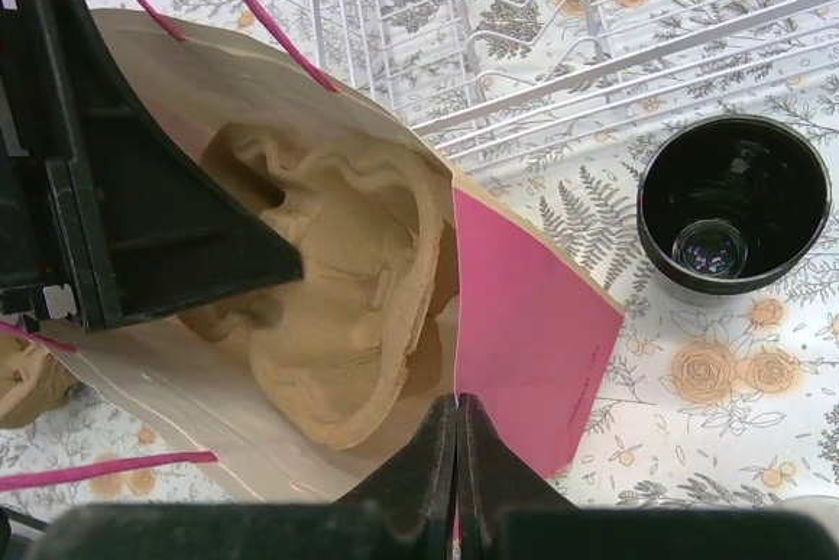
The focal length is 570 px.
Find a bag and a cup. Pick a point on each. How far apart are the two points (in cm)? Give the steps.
Bag: at (339, 358), depth ≈ 22.7 cm
Cup: at (734, 191), depth ≈ 33.8 cm
Offset in the image plane ≈ 23.2 cm
Depth offset = 33.8 − 22.7 = 11.1 cm
Distance = √(offset in the image plane² + depth offset²) = √(23.2² + 11.1²) = 25.7 cm
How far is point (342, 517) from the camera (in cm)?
3.4
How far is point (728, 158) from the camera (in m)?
0.31
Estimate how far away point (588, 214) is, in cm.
42.0
